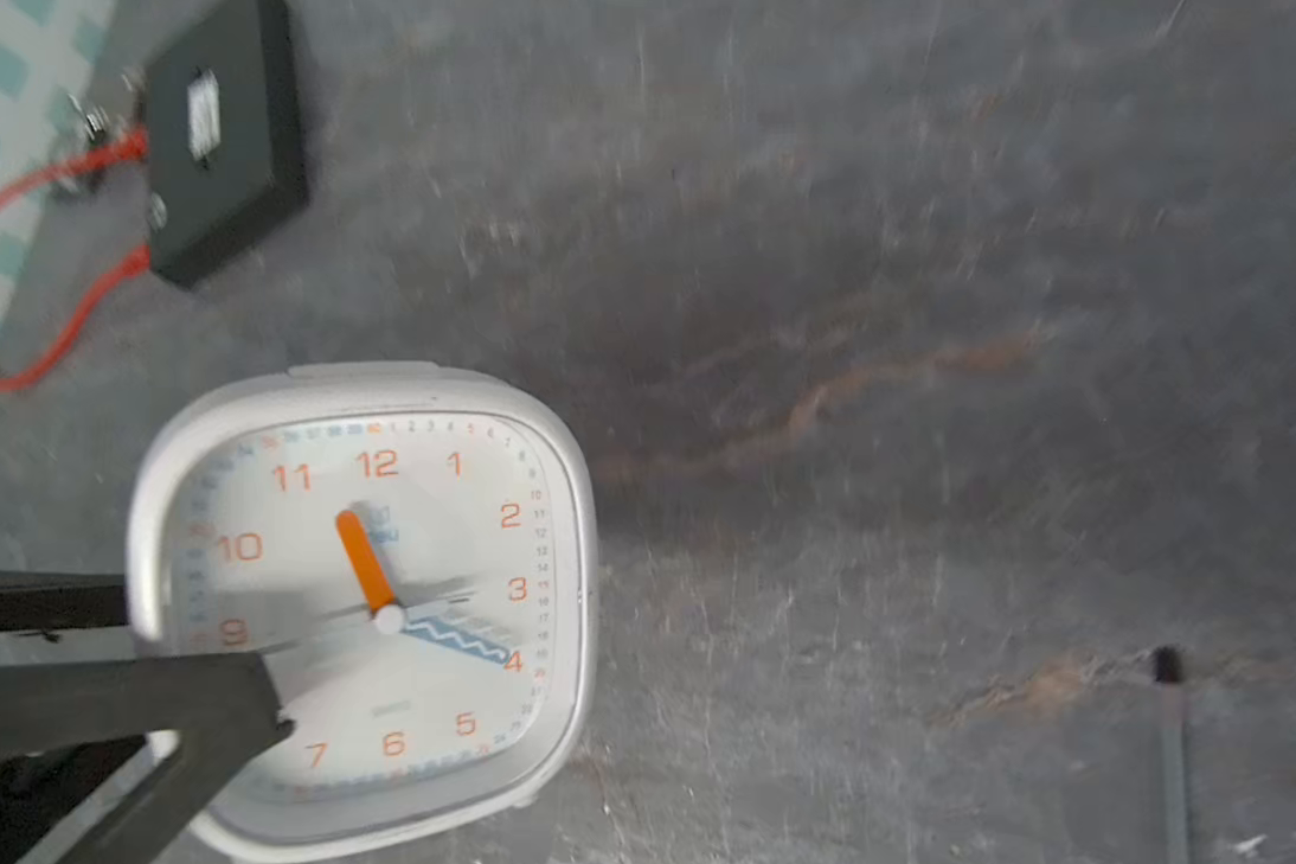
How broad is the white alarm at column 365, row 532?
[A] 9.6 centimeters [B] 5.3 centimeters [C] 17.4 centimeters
[A]

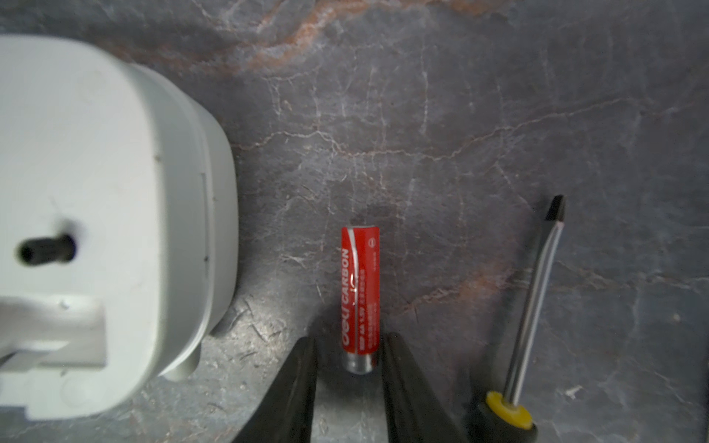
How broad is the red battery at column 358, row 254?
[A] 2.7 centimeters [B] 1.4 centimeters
[B]

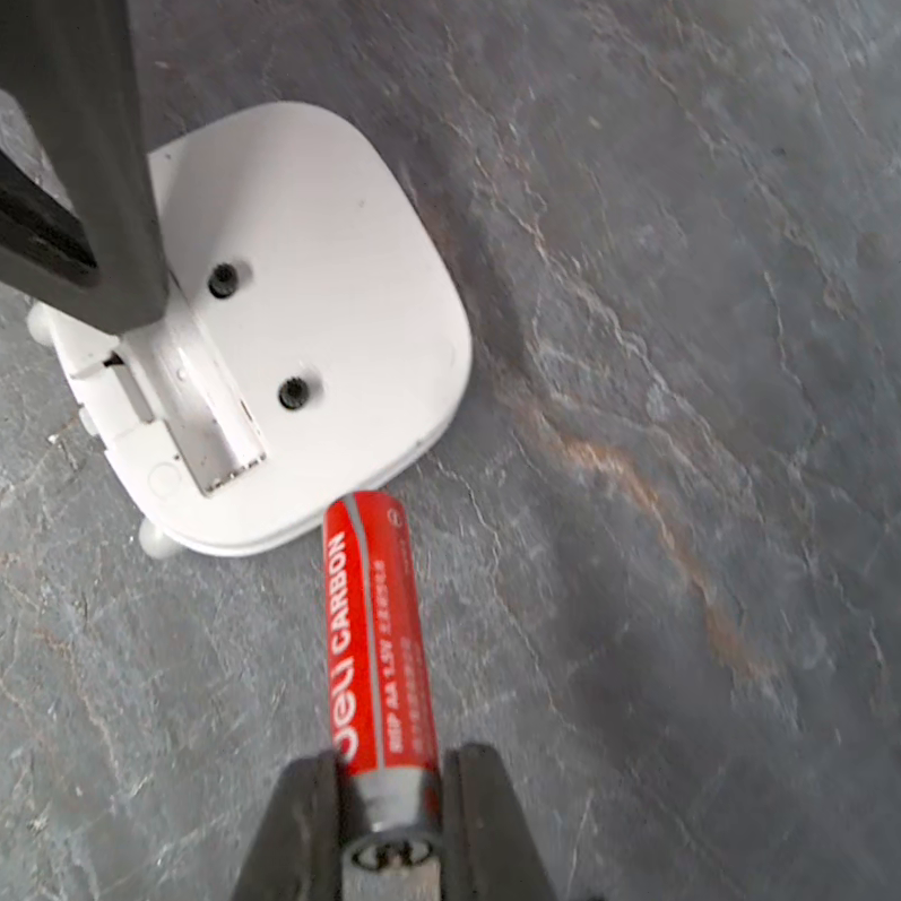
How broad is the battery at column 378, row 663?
1.3 centimeters.

